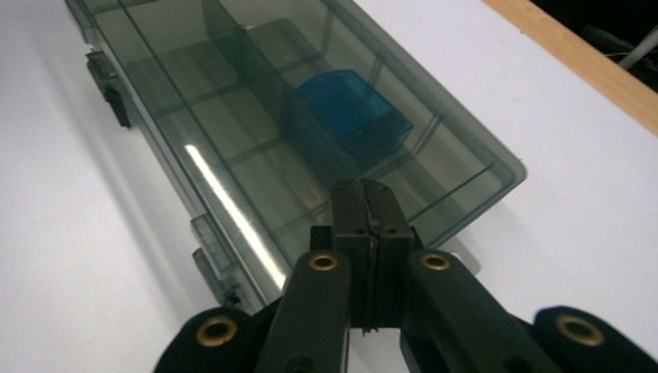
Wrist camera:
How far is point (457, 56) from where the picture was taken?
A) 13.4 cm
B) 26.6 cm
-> B
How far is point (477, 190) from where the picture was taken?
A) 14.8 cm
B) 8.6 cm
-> A
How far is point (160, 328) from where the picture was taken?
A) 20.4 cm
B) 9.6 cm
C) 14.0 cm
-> C
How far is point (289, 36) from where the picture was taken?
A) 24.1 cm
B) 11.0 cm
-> A
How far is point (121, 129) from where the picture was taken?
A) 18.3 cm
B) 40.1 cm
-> A
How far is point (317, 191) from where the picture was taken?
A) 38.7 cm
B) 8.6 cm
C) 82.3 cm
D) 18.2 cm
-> D
